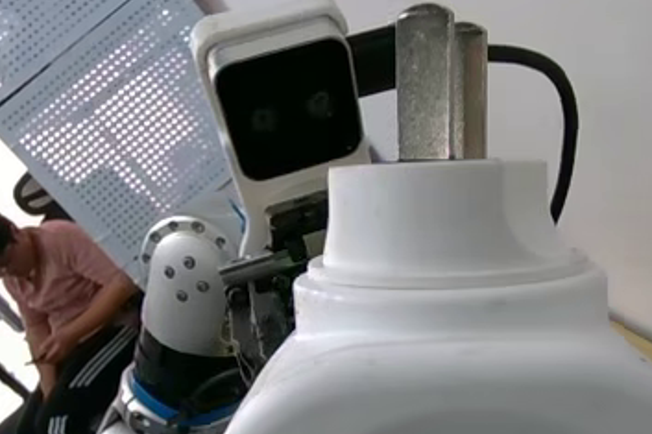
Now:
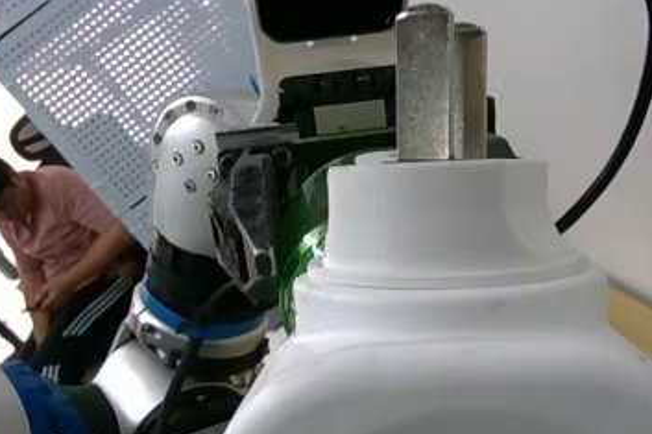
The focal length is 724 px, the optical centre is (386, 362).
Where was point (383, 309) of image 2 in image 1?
moved
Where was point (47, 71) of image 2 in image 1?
[49, 130]
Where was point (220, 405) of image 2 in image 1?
out of view
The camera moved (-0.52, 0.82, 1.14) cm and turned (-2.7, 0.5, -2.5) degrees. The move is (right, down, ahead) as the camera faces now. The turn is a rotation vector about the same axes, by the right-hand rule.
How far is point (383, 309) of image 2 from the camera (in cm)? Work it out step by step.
Match in image 1: it moved, so can't triangulate
Estimated depth ~ 7.5 cm
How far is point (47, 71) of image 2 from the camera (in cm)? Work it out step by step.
Match in image 1: (49, 130)
Lens distortion: small
With the camera's turn undone = (49, 130) rotated by (2.7, -0.5, 2.5) degrees = (47, 76)
Parallax in y = 76 - 71 = 5 px, too small to triangulate
Estimated depth ~ 128.8 cm
